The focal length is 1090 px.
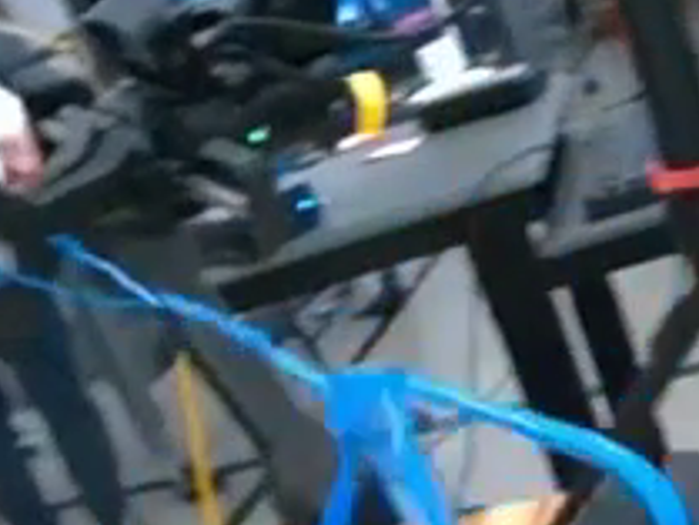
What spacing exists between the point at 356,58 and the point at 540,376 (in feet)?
2.219

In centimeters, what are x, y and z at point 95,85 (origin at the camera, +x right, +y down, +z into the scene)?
(-12.9, -9.2, 61.4)

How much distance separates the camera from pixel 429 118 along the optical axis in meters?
1.576

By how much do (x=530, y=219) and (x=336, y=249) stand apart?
214mm

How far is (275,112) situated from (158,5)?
8.3cm

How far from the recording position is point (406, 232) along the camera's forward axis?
1196 millimetres

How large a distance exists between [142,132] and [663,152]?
0.302 m

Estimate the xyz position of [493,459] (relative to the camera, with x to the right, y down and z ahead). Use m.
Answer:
(0.364, 0.495, 2.695)

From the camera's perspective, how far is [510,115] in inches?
58.60

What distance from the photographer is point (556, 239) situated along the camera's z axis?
1.165 meters

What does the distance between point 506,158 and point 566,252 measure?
0.583 feet

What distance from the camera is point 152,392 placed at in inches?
131.08

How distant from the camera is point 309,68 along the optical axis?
2.029ft

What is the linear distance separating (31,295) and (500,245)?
0.704 m

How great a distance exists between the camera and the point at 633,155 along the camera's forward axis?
1.220 meters

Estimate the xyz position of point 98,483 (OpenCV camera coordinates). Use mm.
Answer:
(-631, 576, 2971)

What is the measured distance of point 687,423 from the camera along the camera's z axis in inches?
96.41

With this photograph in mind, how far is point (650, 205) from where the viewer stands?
3.687 feet
